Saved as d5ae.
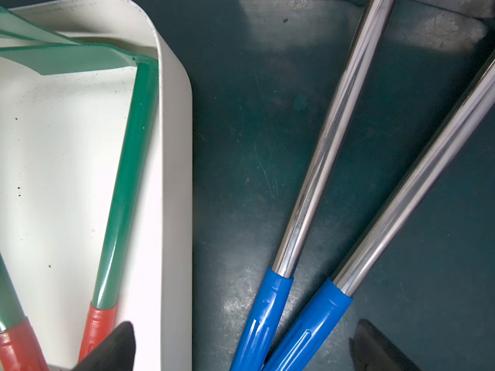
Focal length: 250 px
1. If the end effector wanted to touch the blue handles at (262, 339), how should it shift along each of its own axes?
2.2cm right, 12.5cm down, 8.9cm forward
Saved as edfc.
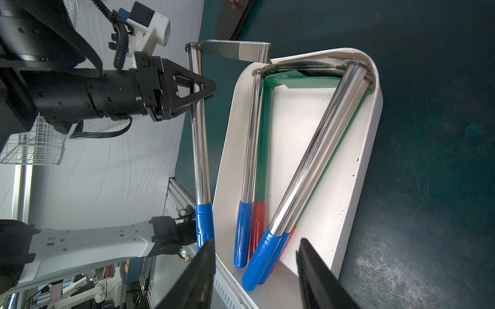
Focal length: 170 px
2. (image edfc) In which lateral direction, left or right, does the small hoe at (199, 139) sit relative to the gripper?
left
